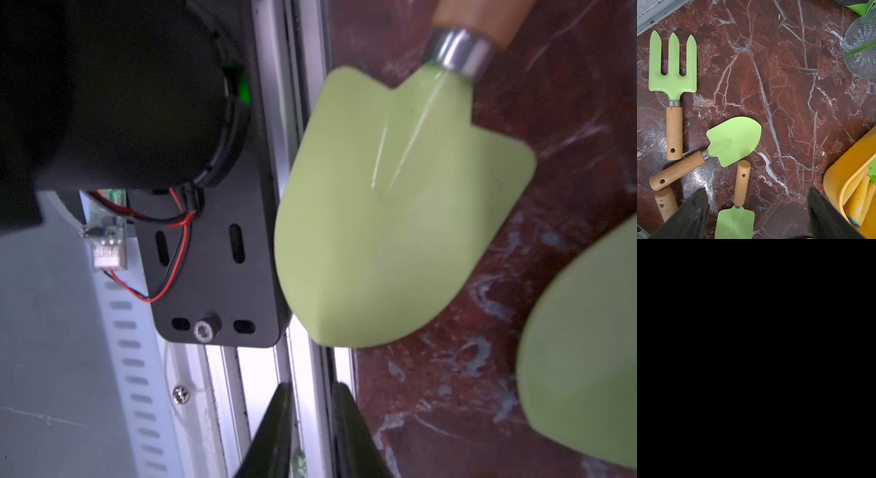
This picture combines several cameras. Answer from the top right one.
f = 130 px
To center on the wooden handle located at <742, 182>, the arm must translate left.
